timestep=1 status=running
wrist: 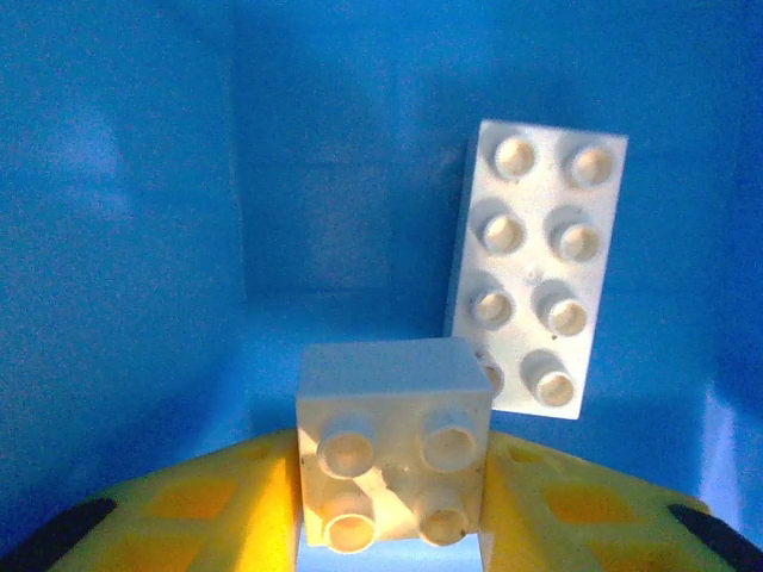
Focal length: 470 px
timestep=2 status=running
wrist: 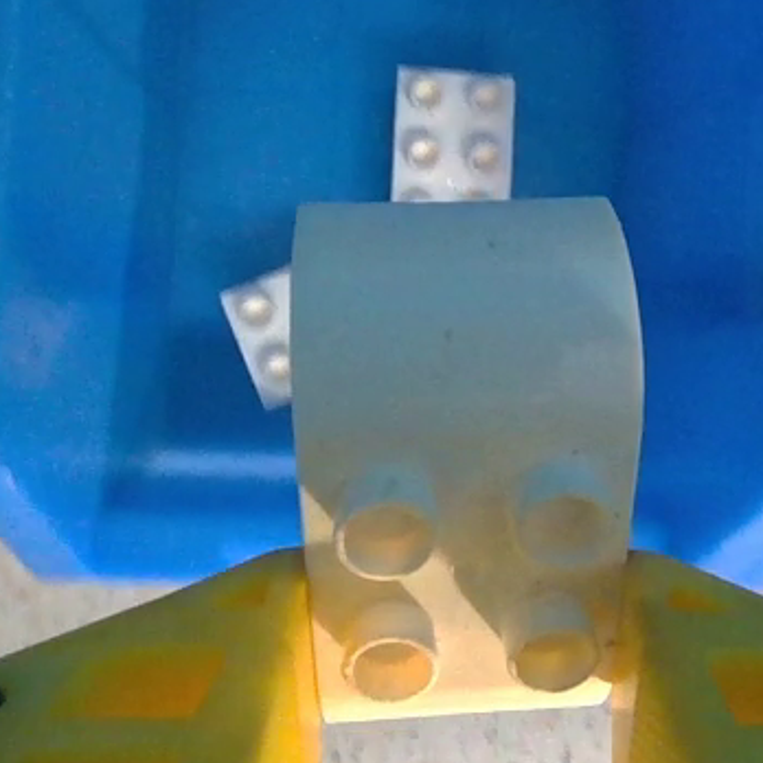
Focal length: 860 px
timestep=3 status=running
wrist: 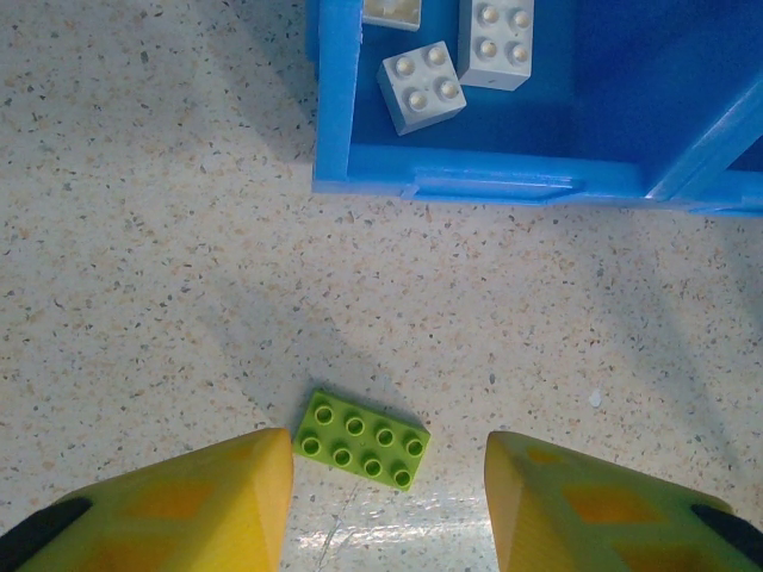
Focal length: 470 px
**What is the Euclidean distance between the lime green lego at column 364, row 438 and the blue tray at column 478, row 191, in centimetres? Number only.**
12.9

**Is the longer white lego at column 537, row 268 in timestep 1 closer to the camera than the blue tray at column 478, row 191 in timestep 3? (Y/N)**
Y

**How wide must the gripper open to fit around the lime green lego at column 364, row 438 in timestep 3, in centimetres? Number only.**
3.2

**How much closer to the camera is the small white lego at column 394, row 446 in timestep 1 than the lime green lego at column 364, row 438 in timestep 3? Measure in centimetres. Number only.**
14.7

